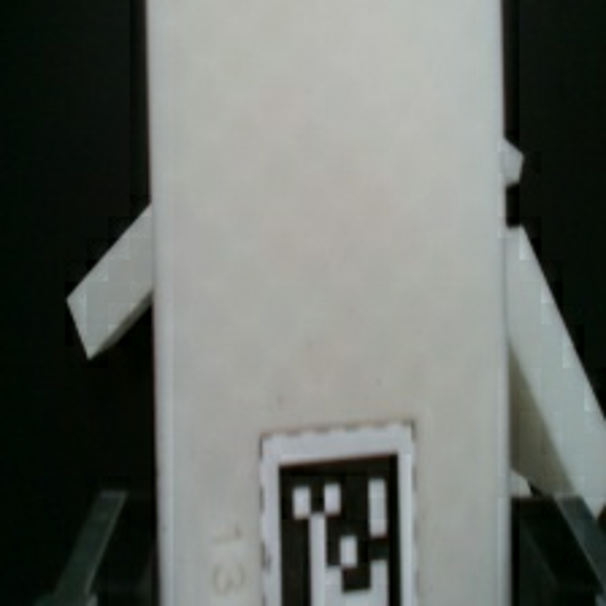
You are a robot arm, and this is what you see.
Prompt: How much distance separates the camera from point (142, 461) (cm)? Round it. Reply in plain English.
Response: The camera's distance to point (142, 461) comes out to 25 centimeters.

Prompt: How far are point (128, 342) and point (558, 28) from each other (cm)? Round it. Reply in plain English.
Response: A string stretched from point (128, 342) to point (558, 28) would measure 25 centimeters.

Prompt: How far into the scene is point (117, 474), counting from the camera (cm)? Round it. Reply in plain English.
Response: In this image, the depth of point (117, 474) is roughly 25 centimeters.

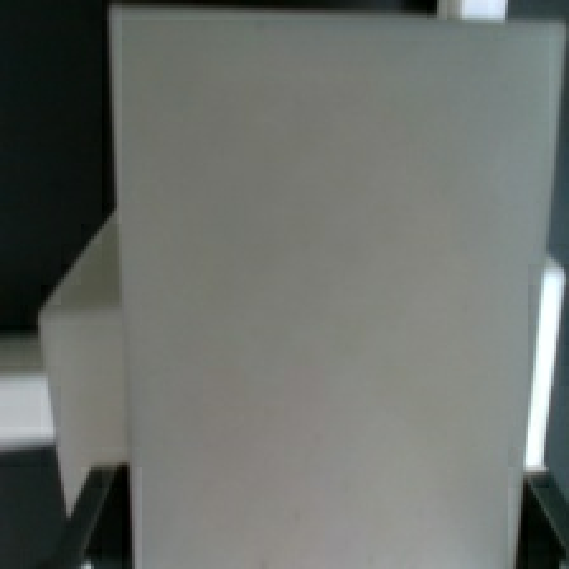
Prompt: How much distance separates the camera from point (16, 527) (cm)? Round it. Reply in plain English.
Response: The camera's distance to point (16, 527) comes out to 25 centimeters.

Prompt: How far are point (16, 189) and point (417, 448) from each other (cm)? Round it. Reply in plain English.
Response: A string stretched from point (16, 189) to point (417, 448) would measure 22 centimeters.

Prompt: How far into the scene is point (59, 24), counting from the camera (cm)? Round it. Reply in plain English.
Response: In this image, the depth of point (59, 24) is roughly 20 centimeters.

